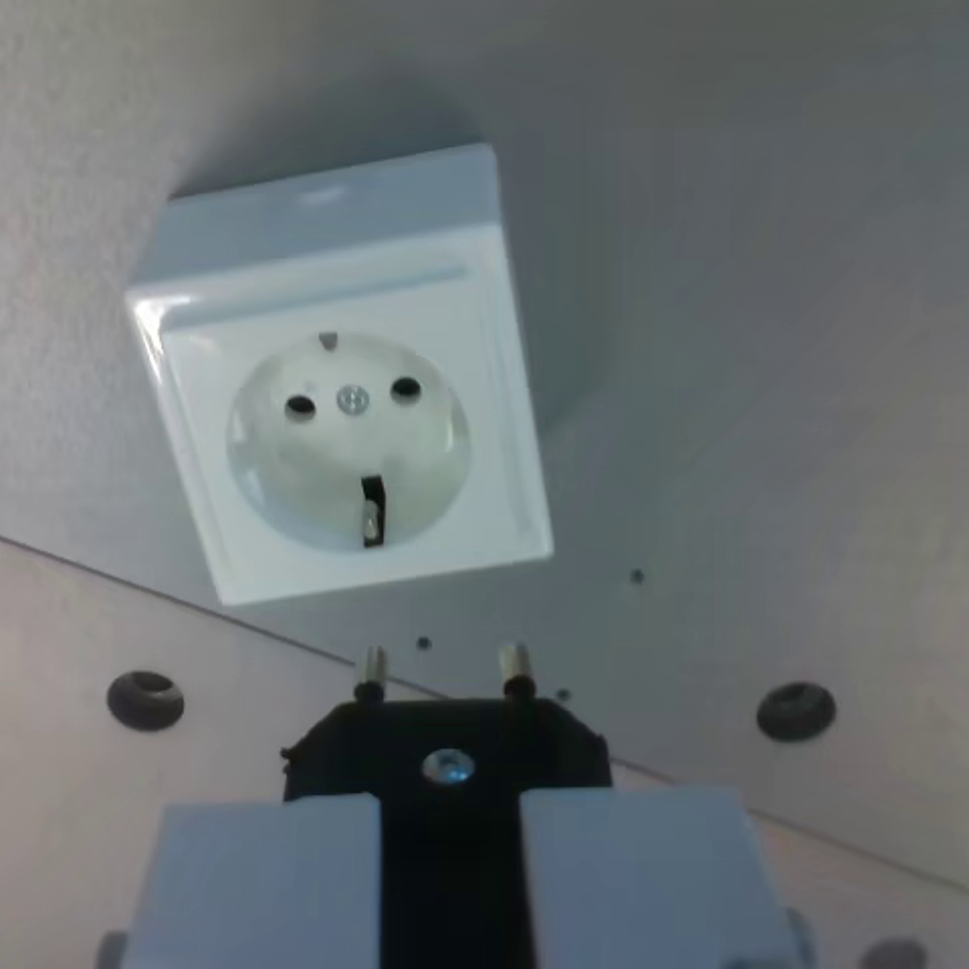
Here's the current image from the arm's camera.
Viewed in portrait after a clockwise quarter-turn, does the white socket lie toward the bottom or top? Top
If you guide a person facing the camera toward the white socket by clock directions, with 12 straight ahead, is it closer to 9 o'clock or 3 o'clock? 3 o'clock
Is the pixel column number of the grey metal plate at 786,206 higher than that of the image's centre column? Yes
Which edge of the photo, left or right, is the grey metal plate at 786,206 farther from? Left
